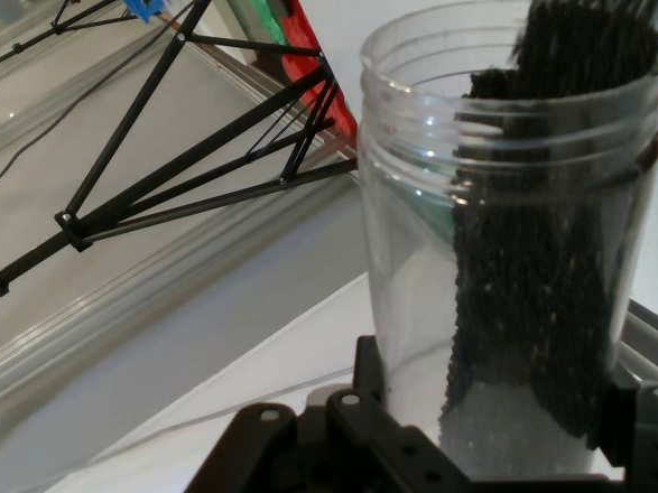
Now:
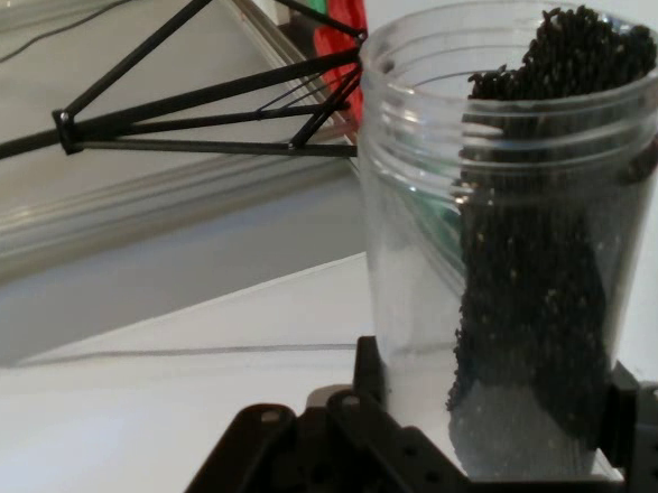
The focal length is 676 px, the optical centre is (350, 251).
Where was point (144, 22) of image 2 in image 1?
[129, 98]
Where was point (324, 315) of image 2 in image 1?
[363, 332]
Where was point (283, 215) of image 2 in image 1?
[301, 245]
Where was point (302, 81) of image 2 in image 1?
[284, 109]
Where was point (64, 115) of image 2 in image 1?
[66, 216]
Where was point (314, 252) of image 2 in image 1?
[339, 273]
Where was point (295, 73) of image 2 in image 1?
[268, 109]
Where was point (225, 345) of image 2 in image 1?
[277, 389]
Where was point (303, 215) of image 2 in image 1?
[320, 240]
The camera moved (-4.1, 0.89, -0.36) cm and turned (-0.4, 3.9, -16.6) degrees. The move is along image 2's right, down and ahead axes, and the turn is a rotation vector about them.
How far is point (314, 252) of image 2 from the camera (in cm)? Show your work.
Match in image 1: (339, 273)
Lens distortion: small
Without the rotation = (339, 273) rotated by (0.4, -3.9, 16.6) degrees = (288, 258)
Parallax in x = 288 − 314 = -26 px
Pixels from centre = 288 − 350 = -62 px
Depth = (focal length × move right − pixels from centre × move ahead) / parallax = (676 × (-4.1) − (-62) × (-0.36)) / (-26) = (-2771.6 − 22.32) / (-26) = -2793.92 / (-26) = 107.5 cm
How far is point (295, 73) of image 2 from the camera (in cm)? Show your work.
Match in image 1: (268, 109)
Lens distortion: small
Without the rotation = (268, 109) rotated by (0.4, -3.9, 16.6) degrees = (267, 79)
Parallax in x = 267 − 295 = -28 px
Pixels from centre = 267 − 350 = -83 px
Depth = (focal length × move right − pixels from centre × move ahead) / parallax = (676 × (-4.1) − (-83) × (-0.36)) / (-28) = (-2771.6 − 29.88) / (-28) = -2801.48 / (-28) = 100.1 cm
